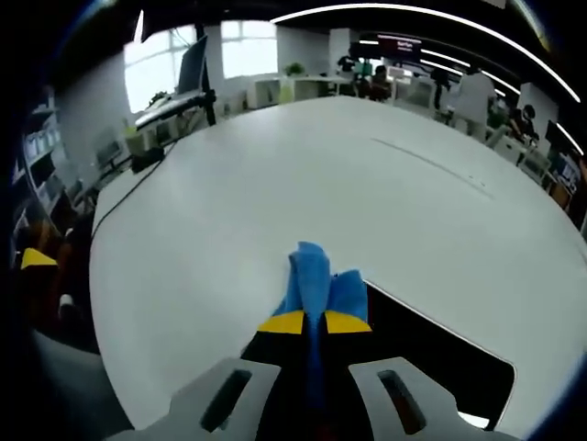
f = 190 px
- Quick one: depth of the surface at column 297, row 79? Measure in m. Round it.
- 2.92 metres
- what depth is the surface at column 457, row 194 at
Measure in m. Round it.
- 0.24 metres
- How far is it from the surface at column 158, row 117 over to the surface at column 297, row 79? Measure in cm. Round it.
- 345 centimetres
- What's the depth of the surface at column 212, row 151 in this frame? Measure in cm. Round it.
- 35 centimetres
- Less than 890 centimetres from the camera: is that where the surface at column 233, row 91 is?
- yes
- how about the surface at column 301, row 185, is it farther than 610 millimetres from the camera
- no
